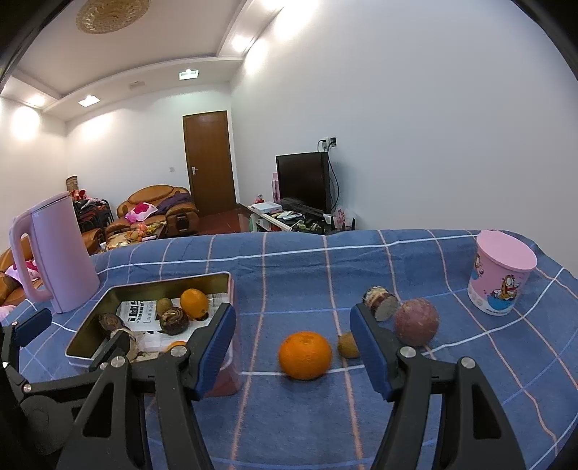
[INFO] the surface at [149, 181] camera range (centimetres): 334
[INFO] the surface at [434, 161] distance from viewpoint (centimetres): 86
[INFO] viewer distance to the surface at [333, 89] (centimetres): 130
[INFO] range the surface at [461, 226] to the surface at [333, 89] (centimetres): 127
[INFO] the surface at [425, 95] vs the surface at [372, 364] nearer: surface at [372, 364]
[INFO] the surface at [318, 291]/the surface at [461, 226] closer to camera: surface at [318, 291]
